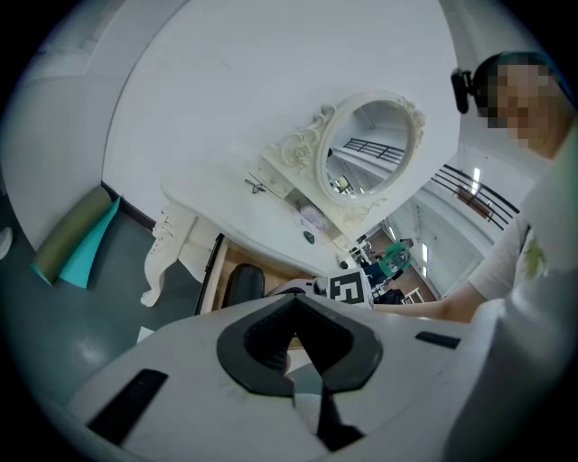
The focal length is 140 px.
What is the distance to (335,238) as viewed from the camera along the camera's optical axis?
2.497ft

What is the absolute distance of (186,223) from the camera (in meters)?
0.25

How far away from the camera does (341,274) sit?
0.21 meters

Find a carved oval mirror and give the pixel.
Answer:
(374, 149)

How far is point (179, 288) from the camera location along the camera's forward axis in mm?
297

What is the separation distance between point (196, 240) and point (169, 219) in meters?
0.10

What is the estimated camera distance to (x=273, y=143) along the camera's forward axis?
1.739 ft

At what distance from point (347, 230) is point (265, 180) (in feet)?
2.12

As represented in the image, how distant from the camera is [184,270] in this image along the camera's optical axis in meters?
0.32

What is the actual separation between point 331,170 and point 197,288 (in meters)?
6.23

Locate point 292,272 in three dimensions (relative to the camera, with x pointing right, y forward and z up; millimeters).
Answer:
(3, 480, -158)

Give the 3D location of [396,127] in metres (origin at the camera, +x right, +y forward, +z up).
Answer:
(3.777, 3.506, 3.694)

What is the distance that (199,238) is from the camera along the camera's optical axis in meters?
0.31

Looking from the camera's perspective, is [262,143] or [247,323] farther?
[262,143]

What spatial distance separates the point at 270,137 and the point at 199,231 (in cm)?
47.5

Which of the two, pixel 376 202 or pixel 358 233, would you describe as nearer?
pixel 376 202

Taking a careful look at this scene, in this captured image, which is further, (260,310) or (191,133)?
(191,133)

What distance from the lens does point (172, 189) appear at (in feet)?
0.60
